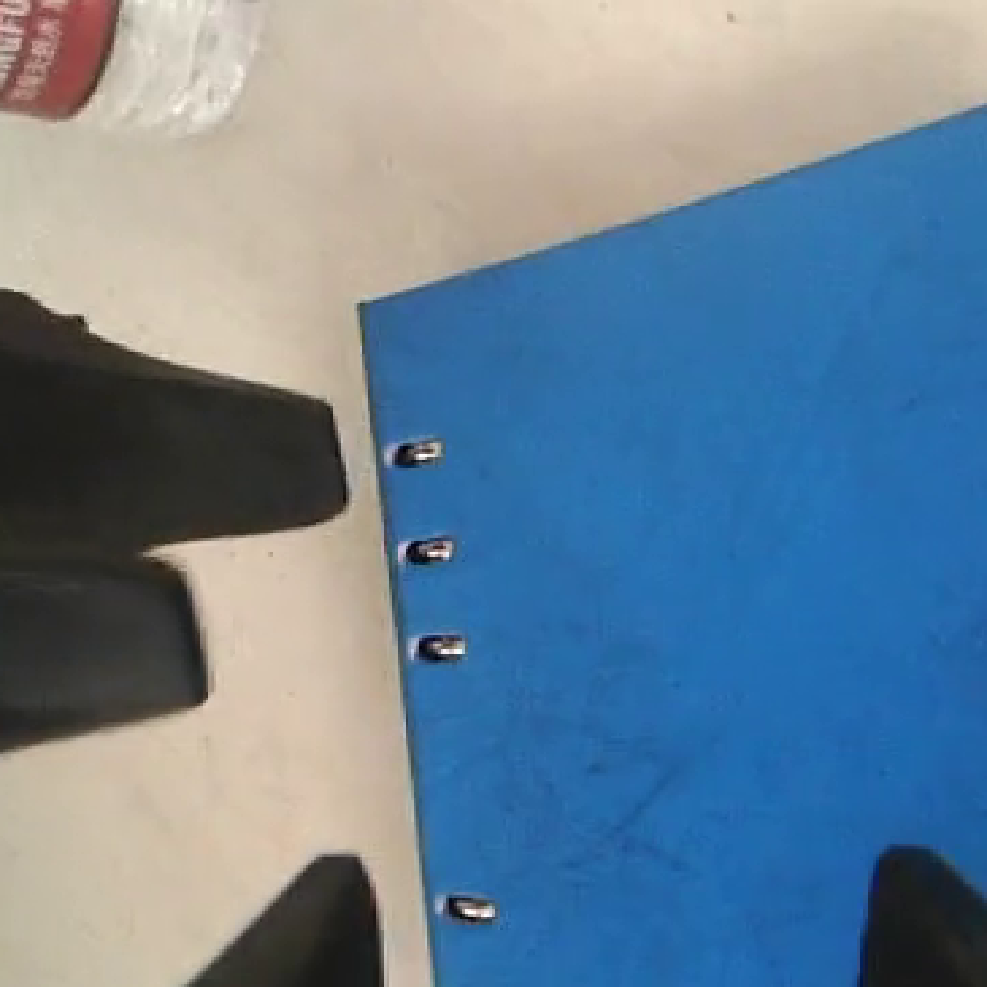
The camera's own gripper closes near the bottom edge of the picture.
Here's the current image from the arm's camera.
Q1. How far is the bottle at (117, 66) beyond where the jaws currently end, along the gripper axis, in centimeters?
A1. 22 cm

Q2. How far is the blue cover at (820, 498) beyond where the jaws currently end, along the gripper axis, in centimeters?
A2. 9 cm

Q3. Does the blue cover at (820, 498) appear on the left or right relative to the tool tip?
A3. right

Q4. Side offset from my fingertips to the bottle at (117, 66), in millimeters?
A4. left: 106 mm

